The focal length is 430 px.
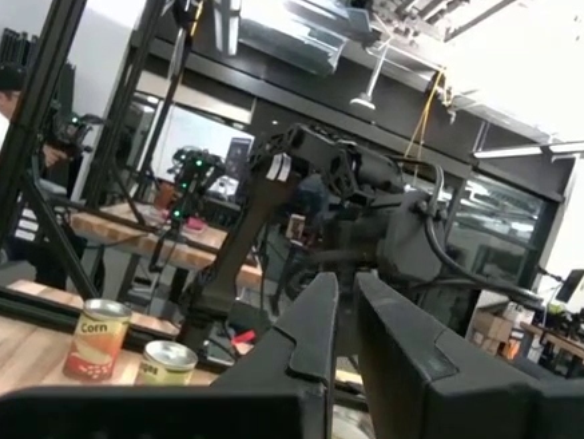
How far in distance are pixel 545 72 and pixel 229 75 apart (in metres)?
3.32

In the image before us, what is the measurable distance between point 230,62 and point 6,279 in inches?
183.56

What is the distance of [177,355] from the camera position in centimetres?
55.8

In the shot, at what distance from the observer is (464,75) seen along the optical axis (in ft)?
14.88

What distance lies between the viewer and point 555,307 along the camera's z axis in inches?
148.91

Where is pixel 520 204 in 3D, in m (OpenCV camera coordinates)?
(2.841, -0.191, 5.264)

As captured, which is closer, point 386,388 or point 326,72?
point 386,388

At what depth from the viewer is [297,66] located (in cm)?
503.7

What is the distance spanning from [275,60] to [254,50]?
269mm

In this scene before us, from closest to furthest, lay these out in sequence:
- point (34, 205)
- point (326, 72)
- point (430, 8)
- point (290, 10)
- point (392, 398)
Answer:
point (392, 398) < point (34, 205) < point (430, 8) < point (290, 10) < point (326, 72)

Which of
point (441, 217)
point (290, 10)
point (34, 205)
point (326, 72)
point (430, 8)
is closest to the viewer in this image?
point (441, 217)

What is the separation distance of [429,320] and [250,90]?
5.30 meters

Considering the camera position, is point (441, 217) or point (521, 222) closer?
point (441, 217)

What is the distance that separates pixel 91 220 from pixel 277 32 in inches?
136.96

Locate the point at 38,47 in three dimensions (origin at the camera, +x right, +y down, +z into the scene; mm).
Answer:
(-377, -256, 662)

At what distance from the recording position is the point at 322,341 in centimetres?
7.0

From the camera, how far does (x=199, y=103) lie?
5.15 meters

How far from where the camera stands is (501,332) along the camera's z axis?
5041 millimetres

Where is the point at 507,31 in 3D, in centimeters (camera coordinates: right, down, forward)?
(182.5, -159.1, 360.5)

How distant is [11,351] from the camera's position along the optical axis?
0.63 metres

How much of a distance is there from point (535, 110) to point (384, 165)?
4.97 meters

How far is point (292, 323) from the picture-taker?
0.08m

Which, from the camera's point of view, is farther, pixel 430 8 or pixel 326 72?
pixel 326 72
